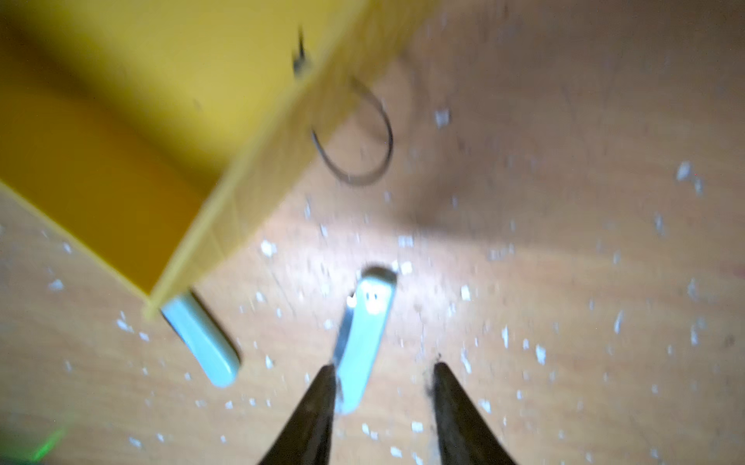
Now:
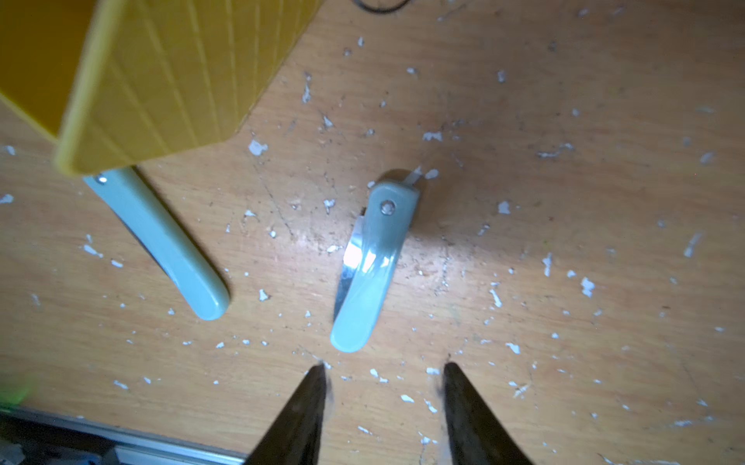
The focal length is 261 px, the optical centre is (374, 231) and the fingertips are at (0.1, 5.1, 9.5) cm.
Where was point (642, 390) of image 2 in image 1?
[600, 443]
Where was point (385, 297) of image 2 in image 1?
[373, 363]
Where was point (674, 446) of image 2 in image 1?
out of view
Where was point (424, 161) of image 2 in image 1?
[400, 259]
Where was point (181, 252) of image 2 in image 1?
[201, 328]
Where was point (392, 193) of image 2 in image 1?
[375, 285]
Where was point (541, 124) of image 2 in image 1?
[488, 234]
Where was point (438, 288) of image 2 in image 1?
[417, 356]
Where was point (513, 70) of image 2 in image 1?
[463, 196]
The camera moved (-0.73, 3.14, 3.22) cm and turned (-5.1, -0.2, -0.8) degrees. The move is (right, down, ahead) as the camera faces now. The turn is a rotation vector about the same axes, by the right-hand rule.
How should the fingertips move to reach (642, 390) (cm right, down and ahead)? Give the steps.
Same point in image 1: (600, 443)
Lens distortion: small
Without the rotation = (600, 443) rotated by (5.1, 0.2, 0.8) degrees = (584, 410)
Parallax in x = 584 - 642 = -58 px
Pixels from centre = 584 - 374 = 210 px
Depth = (focal length * move right - pixels from centre * move ahead) / parallax = (261 * (-0.73) - 210 * 3.22) / (-58) = (-190.53 - 676.2) / (-58) = -866.73 / (-58) = 14.9 cm
Right of the camera ~ 15.3 cm
Down from the camera ~ 8.6 cm
Offset = (right, down, depth) - fingertips = (15.3, 8.6, 14.9) - (0.1, 5.1, 9.5) = (15.2, 3.5, 5.4) cm
Would closing now pinch that exact spot? no
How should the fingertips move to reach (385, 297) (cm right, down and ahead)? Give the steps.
Same point in image 1: (373, 363)
Lens distortion: small, but non-square pixels can throw off triangulation
Depth by eye ~ 14.7 cm
Right of the camera ~ 0.6 cm
Down from the camera ~ 3.5 cm
Offset = (right, down, depth) - fingertips = (0.6, 3.5, 14.7) - (0.1, 5.1, 9.5) = (0.5, -1.6, 5.2) cm
Would closing now pinch that exact spot? no
